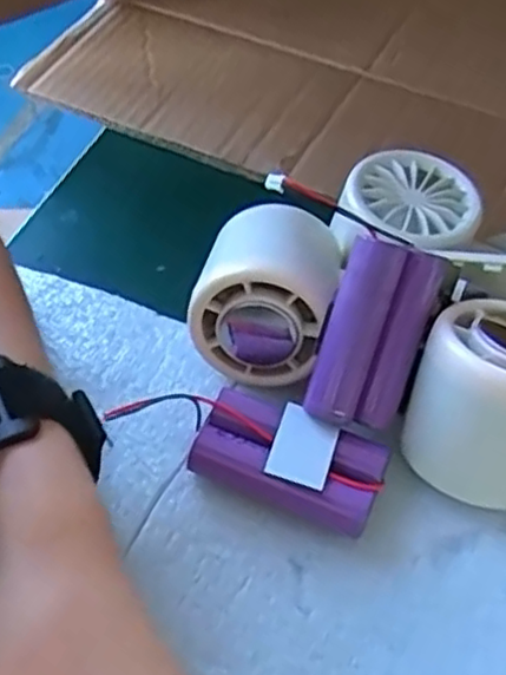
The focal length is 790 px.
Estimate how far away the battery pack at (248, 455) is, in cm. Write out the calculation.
Edge pixels: (200, 428), (376, 496)
True size ≈ 6.8 cm
Size in pixels = sqrt((376 - 200)^2 + (496 - 428)^2) = 189 px
Distance from the camera = focal length * true size / size in pixels = 790 * 6.8 / 189 = 28.4 cm
